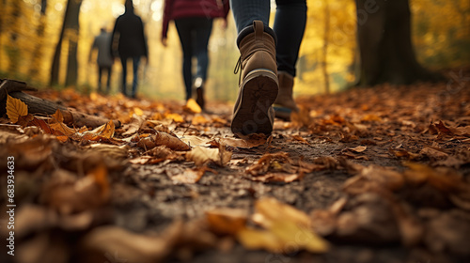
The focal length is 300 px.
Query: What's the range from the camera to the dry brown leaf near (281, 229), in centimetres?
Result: Estimated at 35 cm.
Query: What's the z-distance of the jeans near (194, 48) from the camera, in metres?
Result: Its depth is about 1.76 m.
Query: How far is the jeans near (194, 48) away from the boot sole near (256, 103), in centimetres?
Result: Just about 117 cm.
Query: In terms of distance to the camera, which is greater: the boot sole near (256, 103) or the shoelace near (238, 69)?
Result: The shoelace, by depth.
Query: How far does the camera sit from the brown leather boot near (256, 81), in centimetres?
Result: Close to 68 cm.
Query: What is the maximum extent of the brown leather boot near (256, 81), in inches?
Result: It measures roughly 11 in.
